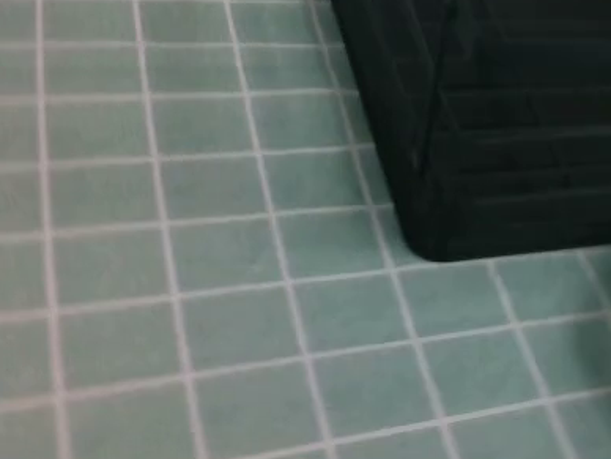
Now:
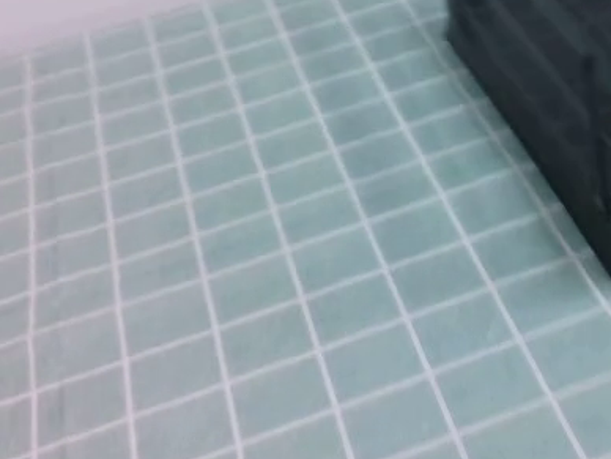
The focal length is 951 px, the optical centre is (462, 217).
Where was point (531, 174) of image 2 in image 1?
[352, 102]
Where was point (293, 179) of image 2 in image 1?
[75, 19]
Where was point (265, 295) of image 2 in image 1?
[1, 149]
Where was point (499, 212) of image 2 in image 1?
[306, 132]
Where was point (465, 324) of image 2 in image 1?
[233, 248]
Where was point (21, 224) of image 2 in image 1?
out of view
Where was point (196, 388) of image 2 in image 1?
out of view
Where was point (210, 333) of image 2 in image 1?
out of view
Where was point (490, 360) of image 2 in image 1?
[250, 298]
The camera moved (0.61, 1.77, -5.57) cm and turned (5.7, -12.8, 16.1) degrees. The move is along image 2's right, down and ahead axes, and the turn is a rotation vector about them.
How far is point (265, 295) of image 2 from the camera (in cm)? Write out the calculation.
Same point in image 1: (1, 149)
Lens distortion: small
With the camera's turn undone = (1, 149) rotated by (-5.7, 12.8, -16.1) degrees = (250, 337)
Parallax in y = 337 - 295 = 42 px
Pixels from centre = 337 - 217 = 120 px
Depth = (focal length × move down - pixels from centre × move ahead) / parallax = (951 × 1.77 - 120 × (-5.57)) / 42 = (1683.27 - (-668.4)) / 42 = 2351.67 / 42 = 56.0 cm
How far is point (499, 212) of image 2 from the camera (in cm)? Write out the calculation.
Same point in image 1: (306, 132)
Lens distortion: small
With the camera's turn undone = (306, 132) rotated by (-5.7, 12.8, -16.1) degrees = (513, 243)
Parallax in y = 243 - 212 = 31 px
Pixels from centre = 243 - 217 = 26 px
Depth = (focal length × move down - pixels from centre × move ahead) / parallax = (951 × 1.77 - 26 × (-5.57)) / 31 = (1683.27 - (-144.82)) / 31 = 1828.09 / 31 = 59.0 cm
